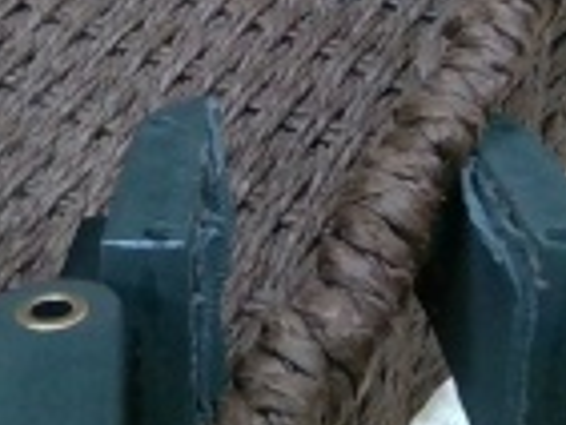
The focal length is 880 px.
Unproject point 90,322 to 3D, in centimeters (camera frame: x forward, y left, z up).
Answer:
(6.8, 1.5, -0.8)

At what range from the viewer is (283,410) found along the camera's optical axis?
78 mm

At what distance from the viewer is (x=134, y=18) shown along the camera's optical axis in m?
0.23

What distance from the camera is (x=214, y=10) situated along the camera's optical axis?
235 millimetres

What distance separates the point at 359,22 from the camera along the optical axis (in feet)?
0.75

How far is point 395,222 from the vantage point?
87 millimetres

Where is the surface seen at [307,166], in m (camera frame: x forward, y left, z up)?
(0.207, -0.006, 0.011)

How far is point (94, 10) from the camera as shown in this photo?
238mm

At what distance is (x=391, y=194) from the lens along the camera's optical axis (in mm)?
88

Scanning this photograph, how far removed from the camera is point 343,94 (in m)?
0.22

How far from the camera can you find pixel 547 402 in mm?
79
